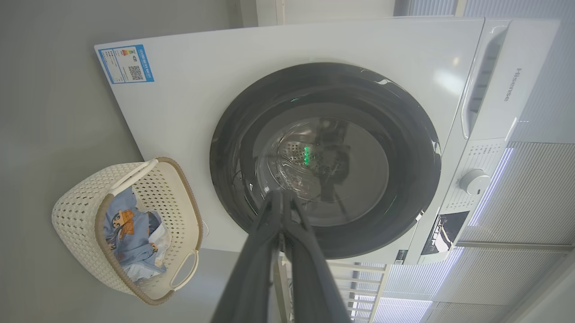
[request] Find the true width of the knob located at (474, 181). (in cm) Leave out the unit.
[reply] 4.9
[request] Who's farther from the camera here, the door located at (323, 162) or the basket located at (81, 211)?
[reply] door
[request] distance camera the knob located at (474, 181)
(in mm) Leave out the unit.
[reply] 416
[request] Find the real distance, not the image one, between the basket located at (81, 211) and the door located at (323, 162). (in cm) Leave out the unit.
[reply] 44.6
